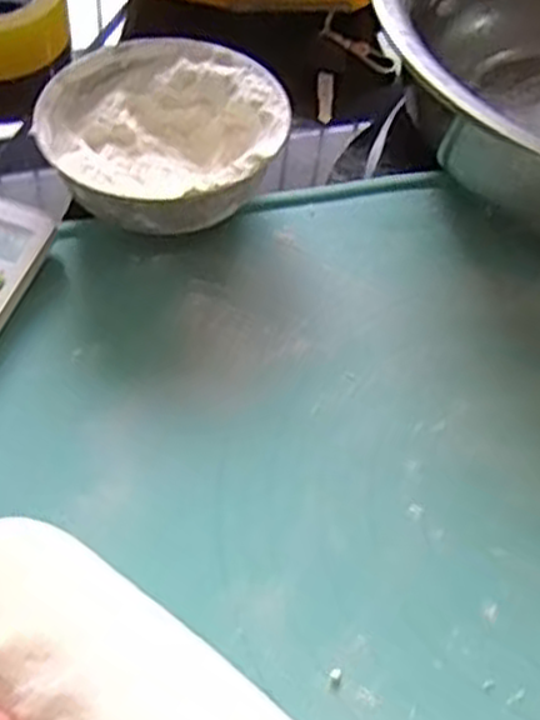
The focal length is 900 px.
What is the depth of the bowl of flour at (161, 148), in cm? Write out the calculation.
Opposite edges: (30, 130), (290, 129)
Real span ~ 15.9 cm
Apparent span = sqrt((290 - 30)**2 + (130 - 129)**2) = 260 px
Distance = focal length * real span / apparent span = 900 * 15.9 / 260 = 55.0 cm
